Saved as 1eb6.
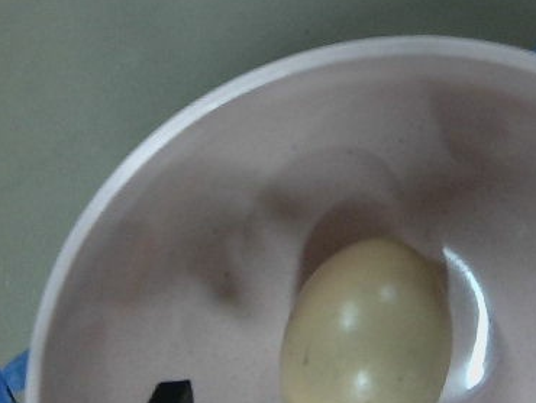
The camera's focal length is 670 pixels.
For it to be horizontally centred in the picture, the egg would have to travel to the left.
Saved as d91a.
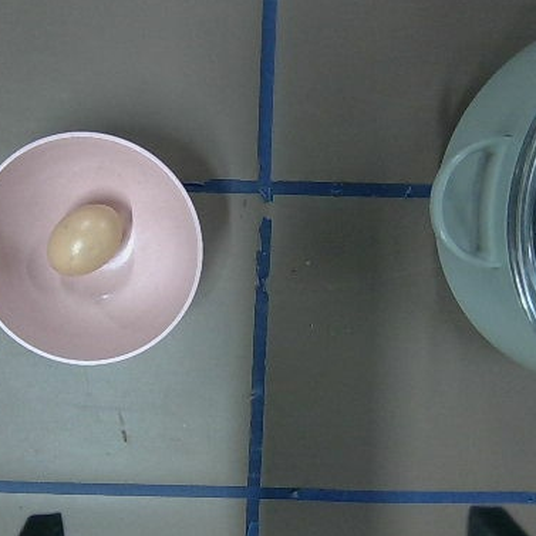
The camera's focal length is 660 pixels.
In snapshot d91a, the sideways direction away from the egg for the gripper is right.
